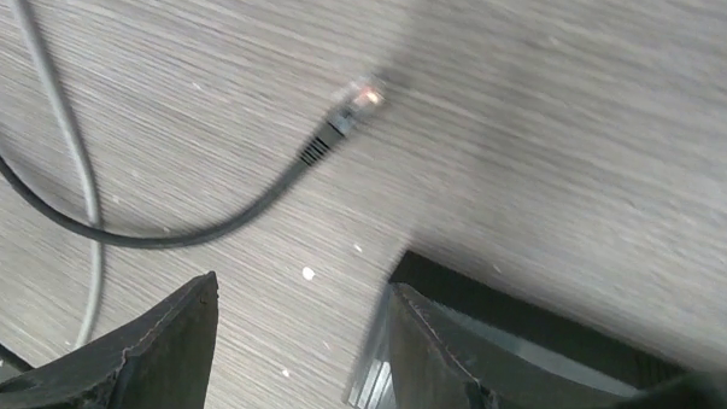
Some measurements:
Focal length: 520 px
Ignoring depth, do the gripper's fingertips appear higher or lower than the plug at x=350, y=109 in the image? Lower.
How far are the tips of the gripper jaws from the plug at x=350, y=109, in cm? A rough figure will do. 8 cm.
